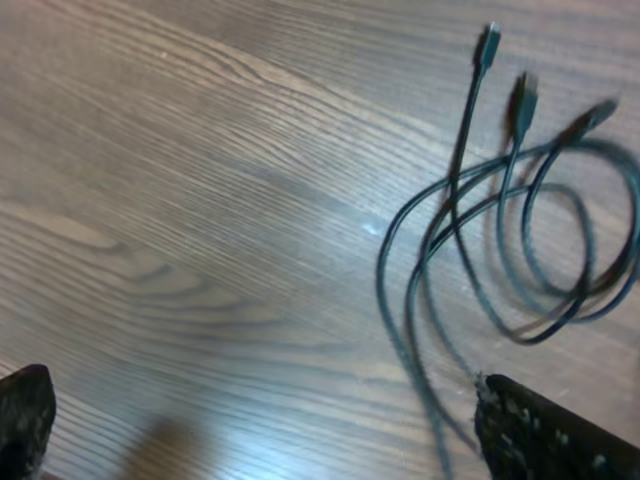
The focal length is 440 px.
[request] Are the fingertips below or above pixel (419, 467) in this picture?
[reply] Above
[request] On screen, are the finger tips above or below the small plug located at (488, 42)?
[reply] Below
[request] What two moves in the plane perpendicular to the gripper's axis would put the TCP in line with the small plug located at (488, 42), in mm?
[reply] Right by 150 mm, up by 65 mm
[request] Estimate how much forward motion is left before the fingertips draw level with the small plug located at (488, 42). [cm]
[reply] 25.7 cm
